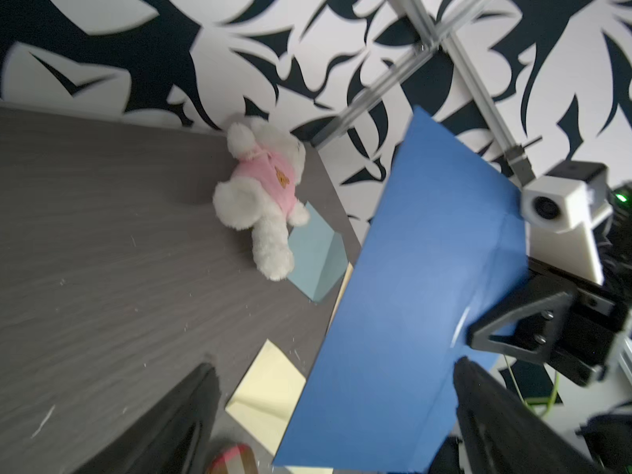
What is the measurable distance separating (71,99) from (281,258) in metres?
0.357

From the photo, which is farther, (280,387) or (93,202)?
(280,387)

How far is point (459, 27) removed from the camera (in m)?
0.597

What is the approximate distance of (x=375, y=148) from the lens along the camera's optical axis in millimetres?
777

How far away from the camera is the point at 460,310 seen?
175 millimetres

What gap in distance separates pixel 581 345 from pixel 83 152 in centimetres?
57.5

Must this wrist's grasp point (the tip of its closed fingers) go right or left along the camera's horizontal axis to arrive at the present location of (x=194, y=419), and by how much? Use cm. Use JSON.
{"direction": "left", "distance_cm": 4.4}

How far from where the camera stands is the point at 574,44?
497 mm

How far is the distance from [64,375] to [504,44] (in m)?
0.911

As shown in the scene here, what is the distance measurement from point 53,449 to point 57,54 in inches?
15.63

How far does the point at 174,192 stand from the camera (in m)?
0.445

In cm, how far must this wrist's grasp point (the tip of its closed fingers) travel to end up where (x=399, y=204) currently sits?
9.4

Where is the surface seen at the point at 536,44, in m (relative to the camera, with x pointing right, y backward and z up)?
(0.480, -0.531, 0.393)

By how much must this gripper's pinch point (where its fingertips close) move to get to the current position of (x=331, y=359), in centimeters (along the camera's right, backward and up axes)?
(0.3, -5.3, -1.7)

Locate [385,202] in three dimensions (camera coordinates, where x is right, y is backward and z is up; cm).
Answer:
(4.0, -14.7, 1.8)

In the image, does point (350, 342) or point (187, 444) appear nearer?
point (187, 444)

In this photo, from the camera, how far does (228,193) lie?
14.45 inches

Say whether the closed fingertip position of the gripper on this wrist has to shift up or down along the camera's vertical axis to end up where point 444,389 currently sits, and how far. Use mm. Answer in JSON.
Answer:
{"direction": "down", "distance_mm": 51}

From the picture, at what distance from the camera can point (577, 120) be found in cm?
51.4

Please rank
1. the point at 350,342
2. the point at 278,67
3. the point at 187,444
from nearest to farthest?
the point at 187,444 → the point at 350,342 → the point at 278,67

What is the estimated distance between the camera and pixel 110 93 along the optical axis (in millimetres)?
403

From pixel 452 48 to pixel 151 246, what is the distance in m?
0.739

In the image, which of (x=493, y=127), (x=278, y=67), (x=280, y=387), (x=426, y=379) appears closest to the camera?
(x=426, y=379)

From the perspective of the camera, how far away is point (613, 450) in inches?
13.10

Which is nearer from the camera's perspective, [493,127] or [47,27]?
[47,27]

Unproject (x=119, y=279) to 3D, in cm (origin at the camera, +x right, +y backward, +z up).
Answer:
(-24.2, -34.7, -4.9)

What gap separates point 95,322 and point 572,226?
455 mm
